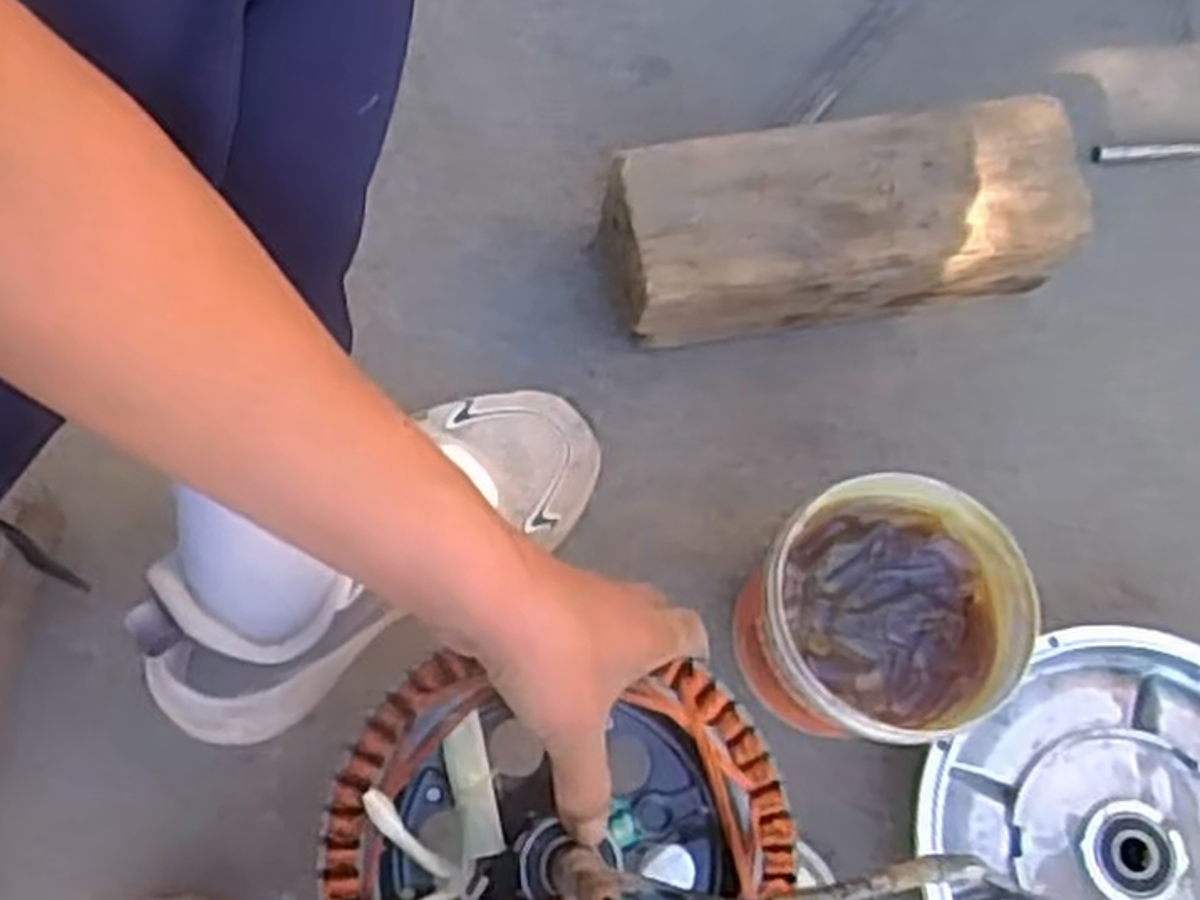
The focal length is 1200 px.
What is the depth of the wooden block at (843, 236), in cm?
69.9
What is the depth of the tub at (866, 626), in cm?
61.6
